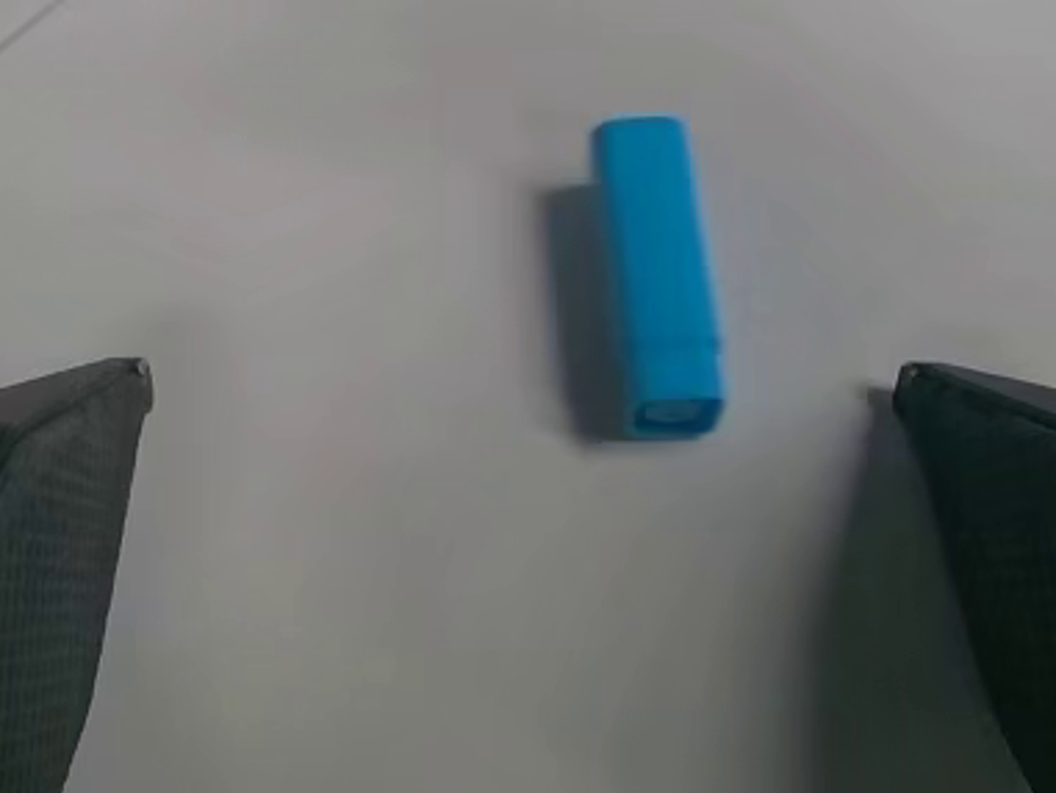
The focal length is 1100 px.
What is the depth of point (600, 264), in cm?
11.2
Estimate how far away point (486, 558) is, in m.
0.10
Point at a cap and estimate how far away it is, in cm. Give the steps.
Position in the image: (655, 273)
Endpoints: (647, 118), (670, 438)
Apparent size = √((670 - 647)² + (438 - 118)²) = 321 px
Actual size ≈ 3.2 cm
Distance = focal length × actual size / apparent size = 1100 × 3.2 / 321 = 11.0 cm
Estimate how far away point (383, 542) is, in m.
0.10
